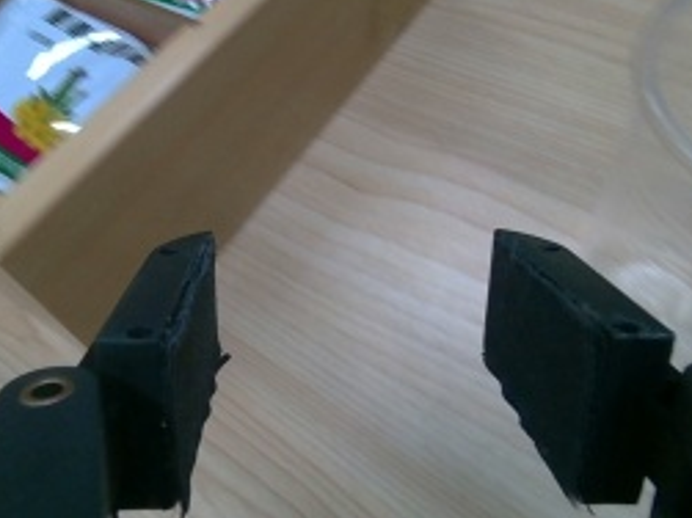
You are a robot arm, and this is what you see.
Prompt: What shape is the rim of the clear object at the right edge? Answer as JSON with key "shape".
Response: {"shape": "curved"}

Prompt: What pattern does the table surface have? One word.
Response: Woodgrain

Prompt: depth of point 266,378
Response: From where the picture was taken, point 266,378 is about 18.3 cm away.

Prompt: Now find how far point 370,279 is from point 362,409.
Response: Measured point to point, point 362,409 and point 370,279 are 4.3 cm apart.

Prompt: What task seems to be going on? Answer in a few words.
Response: Perhaps moving packets from a box

Prompt: How far off is the spot @ 15,92 from whoever took this picture?
Response: The estimated depth of the spot @ 15,92 from the camera is 15.7 cm.

